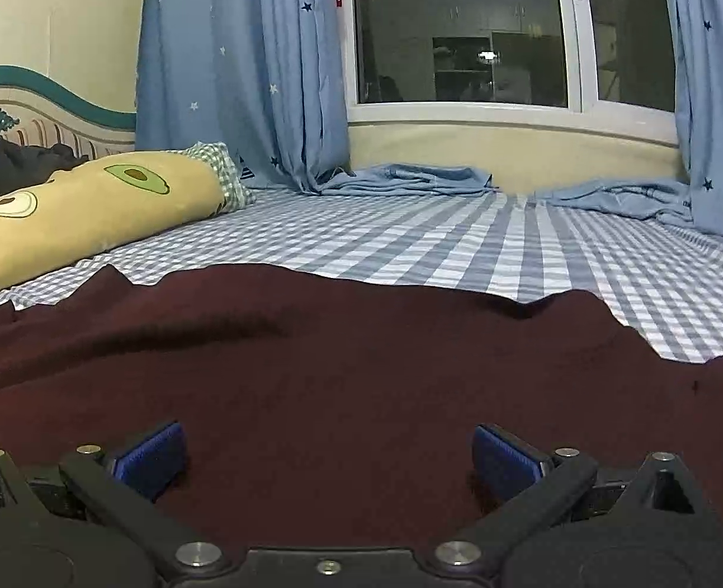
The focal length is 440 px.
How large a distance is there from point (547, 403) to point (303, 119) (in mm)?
1306

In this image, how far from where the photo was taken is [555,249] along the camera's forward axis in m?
0.617

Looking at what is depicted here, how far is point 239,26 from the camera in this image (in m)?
1.353

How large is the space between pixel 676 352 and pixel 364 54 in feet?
5.146

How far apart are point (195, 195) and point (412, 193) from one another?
2.119 feet

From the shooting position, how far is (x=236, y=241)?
2.341 feet

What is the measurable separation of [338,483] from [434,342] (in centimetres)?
13.3

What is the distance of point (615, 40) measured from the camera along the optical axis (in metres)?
1.156

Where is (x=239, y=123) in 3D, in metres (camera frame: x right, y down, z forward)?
(-0.449, -0.646, 1.528)

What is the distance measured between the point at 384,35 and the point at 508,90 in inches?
19.81

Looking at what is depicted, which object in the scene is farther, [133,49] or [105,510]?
[133,49]

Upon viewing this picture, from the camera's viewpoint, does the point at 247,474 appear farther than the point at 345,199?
No

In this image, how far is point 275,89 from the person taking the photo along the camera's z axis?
1.339 meters

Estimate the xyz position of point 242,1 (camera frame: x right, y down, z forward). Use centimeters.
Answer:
(-40.9, -108.1, 131.3)

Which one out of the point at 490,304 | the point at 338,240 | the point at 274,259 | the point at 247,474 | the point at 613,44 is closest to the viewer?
the point at 247,474

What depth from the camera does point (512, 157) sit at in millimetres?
1354

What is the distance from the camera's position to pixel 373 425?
0.202 metres

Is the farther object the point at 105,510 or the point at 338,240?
the point at 338,240

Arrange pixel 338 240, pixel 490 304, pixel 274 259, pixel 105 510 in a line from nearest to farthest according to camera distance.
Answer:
pixel 105 510
pixel 490 304
pixel 274 259
pixel 338 240

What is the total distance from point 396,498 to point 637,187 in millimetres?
1299

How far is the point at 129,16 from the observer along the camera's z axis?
4.737ft

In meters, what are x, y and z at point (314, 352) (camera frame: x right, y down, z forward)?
(-0.029, 0.036, 0.265)

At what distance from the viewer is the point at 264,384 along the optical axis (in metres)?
0.233
